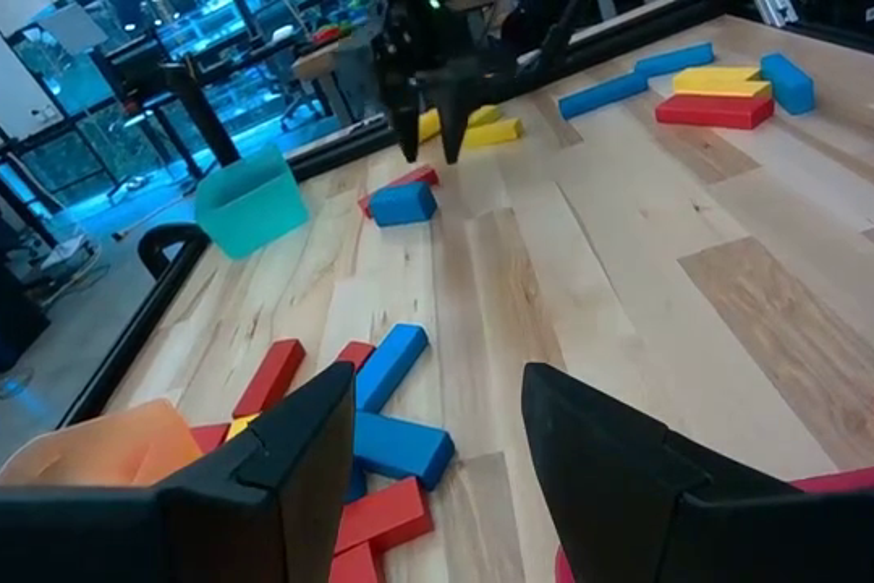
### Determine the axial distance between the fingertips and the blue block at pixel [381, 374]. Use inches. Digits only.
8.1

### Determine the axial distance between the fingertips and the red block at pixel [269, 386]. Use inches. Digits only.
9.5

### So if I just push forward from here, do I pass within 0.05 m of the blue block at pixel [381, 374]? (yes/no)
no

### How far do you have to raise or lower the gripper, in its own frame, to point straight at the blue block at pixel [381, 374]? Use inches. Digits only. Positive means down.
4.3

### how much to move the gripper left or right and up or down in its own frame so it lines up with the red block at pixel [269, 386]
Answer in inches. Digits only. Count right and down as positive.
(-4.0, 5.4)

